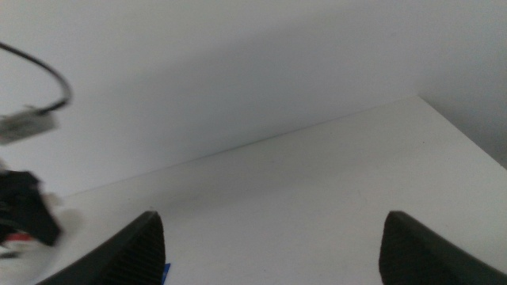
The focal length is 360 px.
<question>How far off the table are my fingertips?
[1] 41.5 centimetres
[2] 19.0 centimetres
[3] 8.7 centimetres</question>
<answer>2</answer>
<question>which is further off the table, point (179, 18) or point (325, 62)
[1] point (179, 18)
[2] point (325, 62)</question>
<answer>1</answer>
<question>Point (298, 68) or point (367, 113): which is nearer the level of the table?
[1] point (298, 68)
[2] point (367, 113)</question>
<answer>2</answer>
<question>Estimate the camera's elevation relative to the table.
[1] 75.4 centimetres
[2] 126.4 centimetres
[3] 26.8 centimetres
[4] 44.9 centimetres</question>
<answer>3</answer>
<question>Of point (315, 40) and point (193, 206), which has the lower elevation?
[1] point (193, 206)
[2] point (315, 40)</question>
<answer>1</answer>
